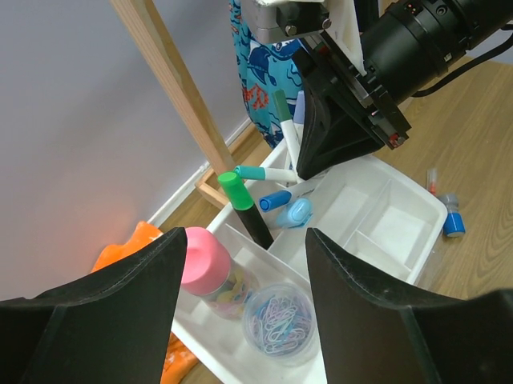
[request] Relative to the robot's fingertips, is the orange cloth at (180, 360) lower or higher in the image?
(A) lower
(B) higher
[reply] (A) lower
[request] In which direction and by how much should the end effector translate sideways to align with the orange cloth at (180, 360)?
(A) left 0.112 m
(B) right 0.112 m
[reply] (A) left 0.112 m
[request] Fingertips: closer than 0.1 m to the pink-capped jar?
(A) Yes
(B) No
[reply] (A) Yes
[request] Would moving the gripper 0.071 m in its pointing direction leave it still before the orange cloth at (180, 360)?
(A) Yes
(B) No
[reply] (B) No
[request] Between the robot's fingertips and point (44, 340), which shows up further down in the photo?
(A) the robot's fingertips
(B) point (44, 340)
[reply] (B) point (44, 340)
